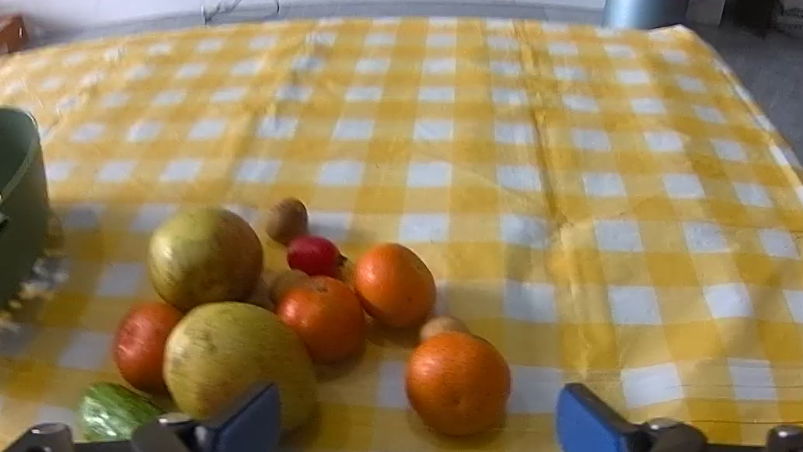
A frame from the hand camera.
If this photo were mirrored top-to-bottom, would the cucumber appear on the right or left of the lone orange at (458, 383)?
A. right
B. left
B
In a photo editor, should I drag the lone orange at (458, 383) left or right to bring it horizontally closer to the cucumber?
A. left
B. right
A
